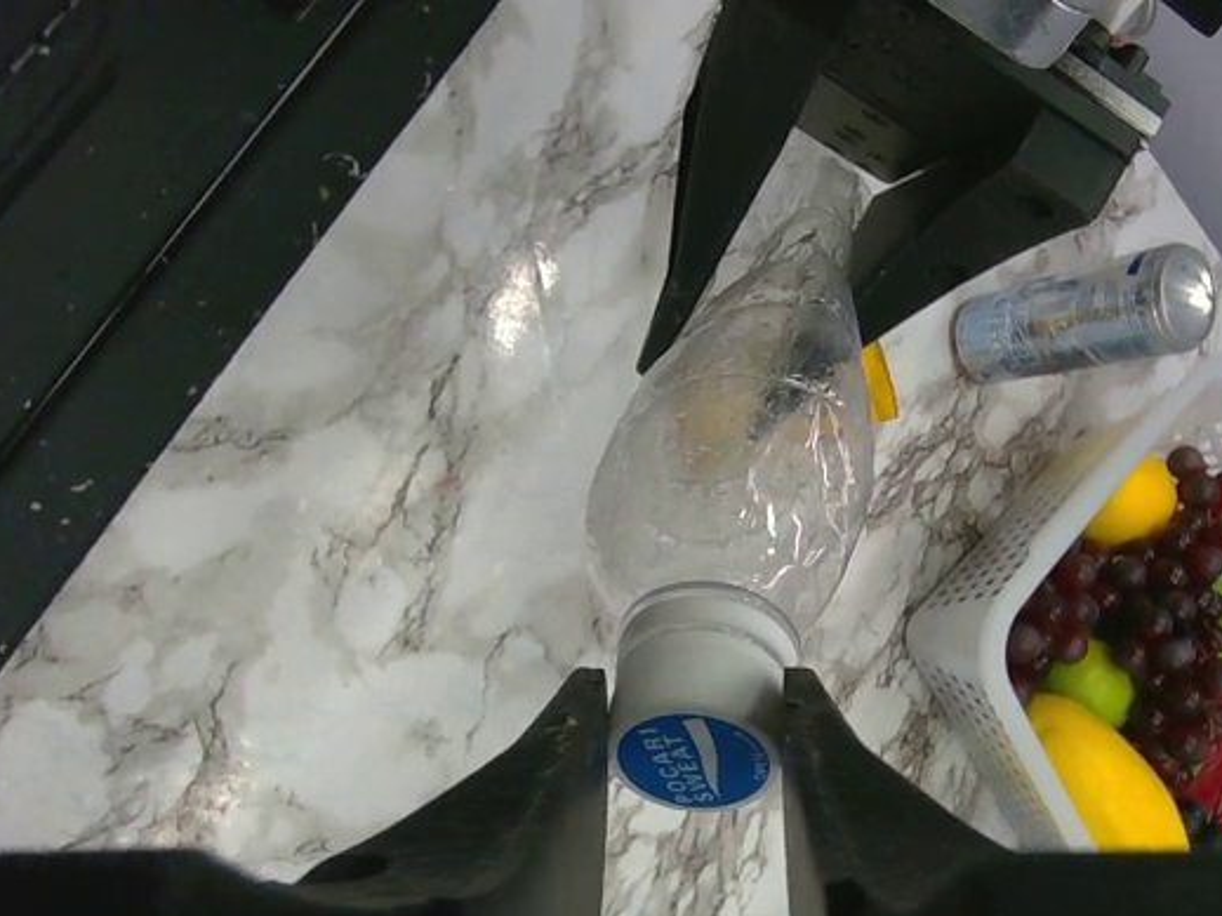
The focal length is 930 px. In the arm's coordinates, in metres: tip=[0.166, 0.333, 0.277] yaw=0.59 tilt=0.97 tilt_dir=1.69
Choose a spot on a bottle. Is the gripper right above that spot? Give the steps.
Bottle: pixel (733, 481)
Spot straight below the gripper: (698, 692)
Gap right in the image ≈ 0.015 m
Gap up in the image ≈ 0.035 m
Image right, in the arm's axes = (cos(yaw), sin(yaw)) = (cos(0.59), sin(0.59)) = (0.831, 0.556)
Image up, in the arm's axes = (-sin(yaw), cos(yaw)) = (-0.556, 0.831)
Move = gap right * image right + gap up * image up = 0.015 * (0.831, 0.556) + 0.035 * (-0.556, 0.831) = (-0.007, 0.037) m
Target = tip + move = (0.166, 0.333) + (-0.007, 0.037) = (0.159, 0.370) m
Distance to move = sqrt((-0.007)^2 + 0.037^2) = 0.038 m
Lined up (within 0.02 m)? 0.038 >= 0.02, so no
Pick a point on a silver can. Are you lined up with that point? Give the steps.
Silver can: pixel (1150, 304)
Spot straight below the gripper: (698, 692)
Gap right in the image ≈ 0.328 m
Gap up in the image ≈ 0.129 m
Image right, in the arm's axes = (cos(yaw), sin(yaw)) = (cos(0.59), sin(0.59)) = (0.831, 0.556)
Image up, in the arm's axes = (-sin(yaw), cos(yaw)) = (-0.556, 0.831)
Move = gap right * image right + gap up * image up = 0.328 * (0.831, 0.556) + 0.129 * (-0.556, 0.831) = (0.201, 0.290) m
Target = tip + move = (0.166, 0.333) + (0.201, 0.290) = (0.367, 0.623) m
Distance to move = sqrt(0.201^2 + 0.290^2) = 0.353 m
Lined up (within 0.02 m)? 0.353 >= 0.02, so no
